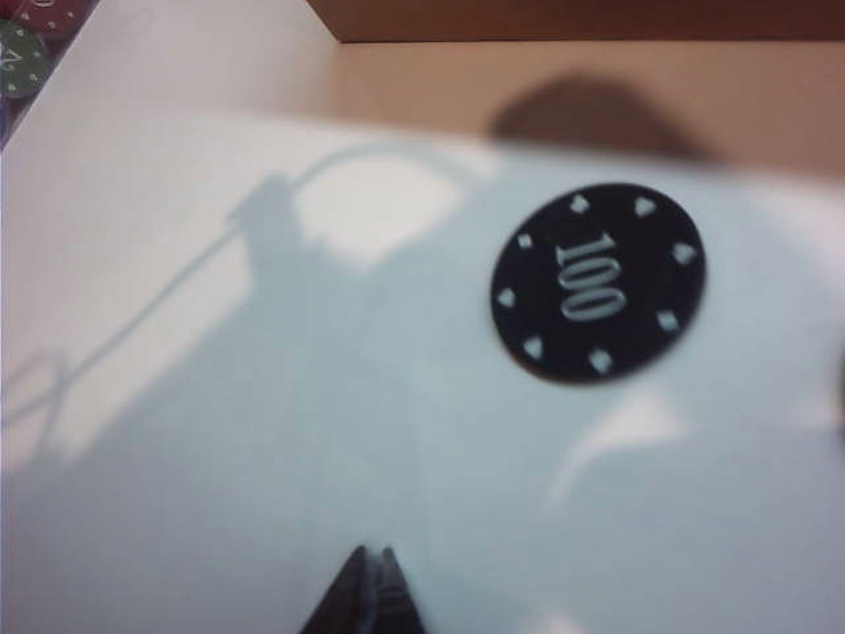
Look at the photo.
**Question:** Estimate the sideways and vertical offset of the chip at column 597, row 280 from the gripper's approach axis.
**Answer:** right 3.9 centimeters / up 3.0 centimeters

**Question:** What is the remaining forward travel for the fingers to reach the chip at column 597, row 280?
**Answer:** 3.5 centimeters

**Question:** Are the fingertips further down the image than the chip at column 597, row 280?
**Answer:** yes

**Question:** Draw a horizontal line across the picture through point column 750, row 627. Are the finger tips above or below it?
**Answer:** above

